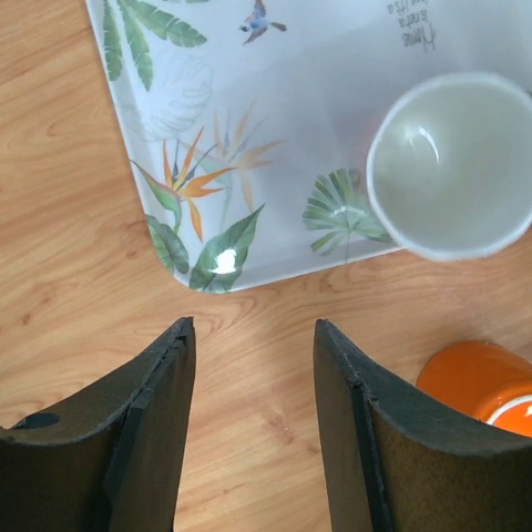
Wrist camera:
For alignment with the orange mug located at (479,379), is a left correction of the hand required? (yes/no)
No

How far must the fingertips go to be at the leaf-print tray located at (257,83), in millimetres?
Around 238 mm

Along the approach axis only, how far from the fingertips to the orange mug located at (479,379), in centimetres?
Around 5.7 cm

